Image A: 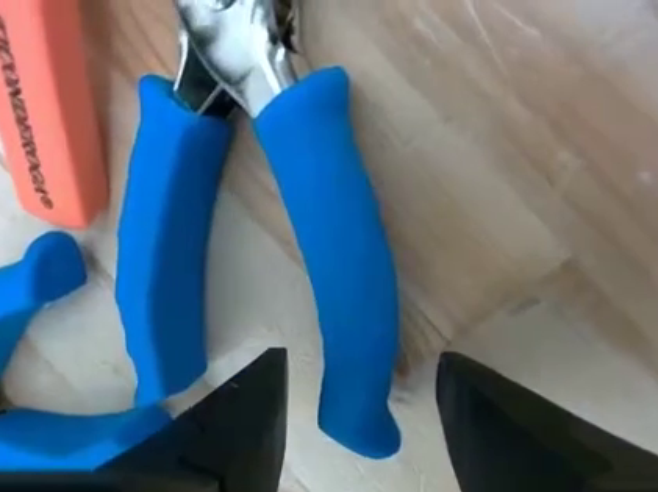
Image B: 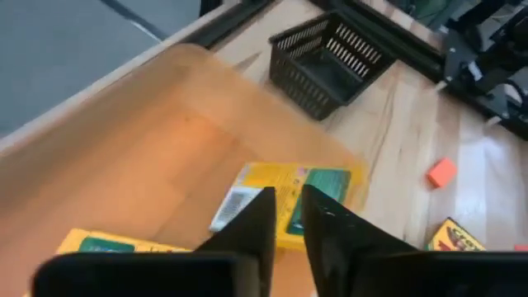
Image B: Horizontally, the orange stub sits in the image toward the right.
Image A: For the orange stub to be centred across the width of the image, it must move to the right.
